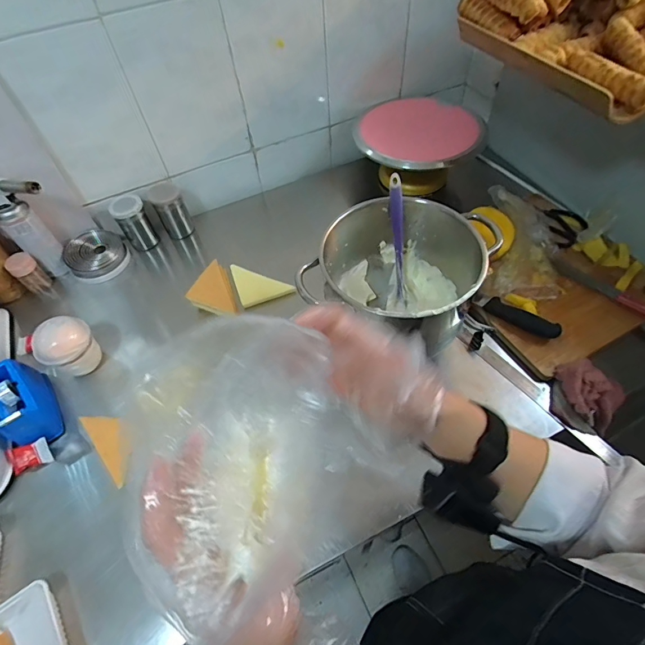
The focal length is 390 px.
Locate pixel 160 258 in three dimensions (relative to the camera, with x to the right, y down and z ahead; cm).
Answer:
(-38.9, -15.4, 94.6)

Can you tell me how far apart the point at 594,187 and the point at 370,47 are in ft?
1.799

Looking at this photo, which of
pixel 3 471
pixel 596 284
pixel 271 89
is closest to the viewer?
pixel 3 471

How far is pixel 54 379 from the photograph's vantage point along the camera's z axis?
73.4cm

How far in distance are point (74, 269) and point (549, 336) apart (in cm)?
94.0

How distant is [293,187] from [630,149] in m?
0.726

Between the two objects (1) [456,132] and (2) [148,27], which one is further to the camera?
(1) [456,132]

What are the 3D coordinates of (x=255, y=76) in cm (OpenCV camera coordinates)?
(-13.6, -49.9, 80.3)

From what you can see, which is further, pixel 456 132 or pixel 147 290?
pixel 147 290

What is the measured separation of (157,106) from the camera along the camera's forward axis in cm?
76.8

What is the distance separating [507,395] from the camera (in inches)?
25.26

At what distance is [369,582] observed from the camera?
1.139m

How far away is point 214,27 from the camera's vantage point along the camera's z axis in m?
0.710

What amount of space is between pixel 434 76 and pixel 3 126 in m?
0.978

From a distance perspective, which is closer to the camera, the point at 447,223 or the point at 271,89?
the point at 447,223

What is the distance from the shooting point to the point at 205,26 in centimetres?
70.4

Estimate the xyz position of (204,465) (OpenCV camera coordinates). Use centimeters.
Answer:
(-7.4, 8.9, 24.6)

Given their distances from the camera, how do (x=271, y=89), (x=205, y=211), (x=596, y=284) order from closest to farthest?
(x=596, y=284)
(x=271, y=89)
(x=205, y=211)

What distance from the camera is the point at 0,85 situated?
2.091 ft

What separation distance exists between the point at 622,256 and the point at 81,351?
39.55 inches

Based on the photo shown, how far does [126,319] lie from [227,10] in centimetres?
68.9

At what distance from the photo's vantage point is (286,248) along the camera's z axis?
1.108 m

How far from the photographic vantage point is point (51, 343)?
0.655 meters
